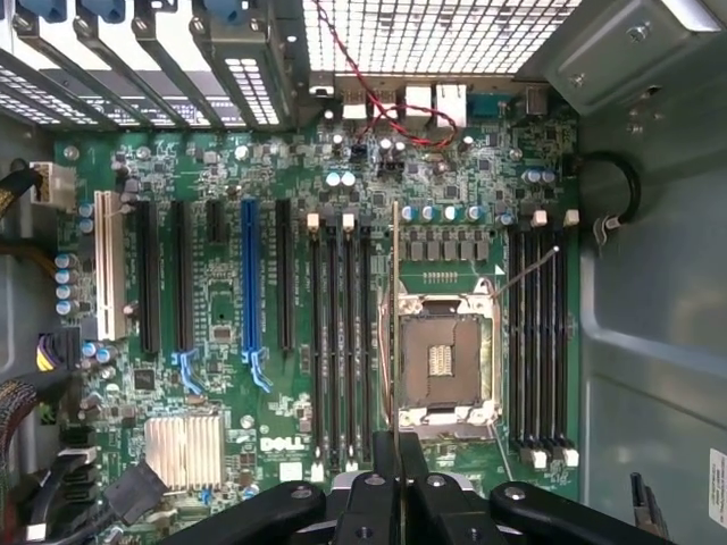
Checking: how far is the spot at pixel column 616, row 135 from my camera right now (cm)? 24.7 cm.
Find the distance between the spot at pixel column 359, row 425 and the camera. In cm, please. 28.0 cm.
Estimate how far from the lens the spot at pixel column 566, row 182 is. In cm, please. 28.6 cm.
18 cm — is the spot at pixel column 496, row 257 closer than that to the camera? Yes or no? No.
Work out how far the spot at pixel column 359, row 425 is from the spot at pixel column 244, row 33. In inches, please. 8.7 in.
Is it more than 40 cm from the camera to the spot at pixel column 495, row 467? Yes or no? No.
